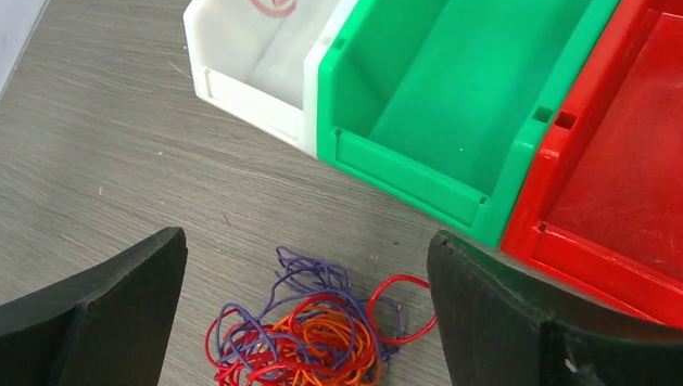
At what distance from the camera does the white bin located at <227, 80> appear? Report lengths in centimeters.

32.3 cm or so.

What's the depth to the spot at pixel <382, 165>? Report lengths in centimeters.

Depth: 26.9 cm.

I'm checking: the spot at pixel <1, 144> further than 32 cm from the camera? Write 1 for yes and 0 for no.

1

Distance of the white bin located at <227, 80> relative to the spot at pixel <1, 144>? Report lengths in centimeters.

About 32.6 cm, straight-line.

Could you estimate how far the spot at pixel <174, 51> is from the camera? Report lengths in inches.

Estimated at 16.5 in.

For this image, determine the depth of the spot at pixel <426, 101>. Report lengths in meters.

0.313 m from the camera.

